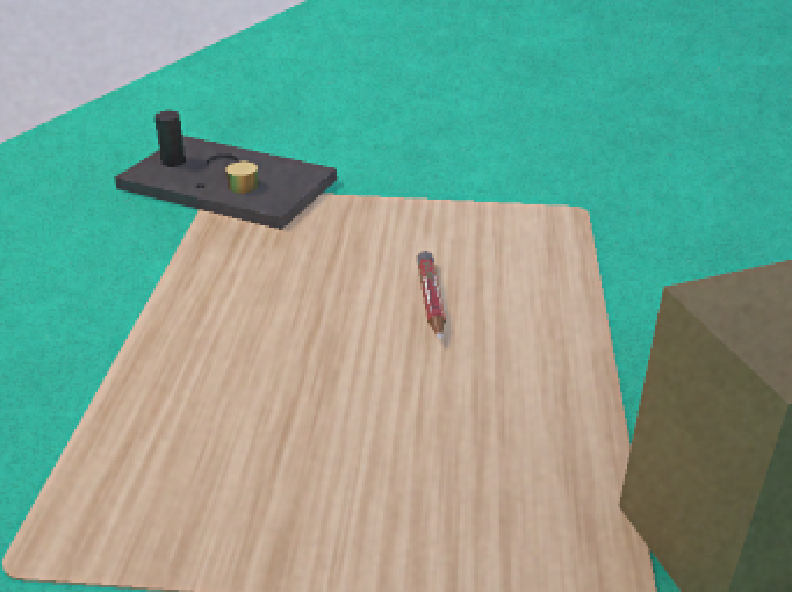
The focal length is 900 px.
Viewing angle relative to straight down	55 degrees
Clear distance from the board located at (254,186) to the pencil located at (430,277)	10.1 cm
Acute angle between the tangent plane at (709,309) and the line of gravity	89 degrees
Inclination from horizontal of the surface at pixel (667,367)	90 degrees
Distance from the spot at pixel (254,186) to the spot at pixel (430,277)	16.3 cm
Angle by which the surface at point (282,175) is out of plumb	90 degrees
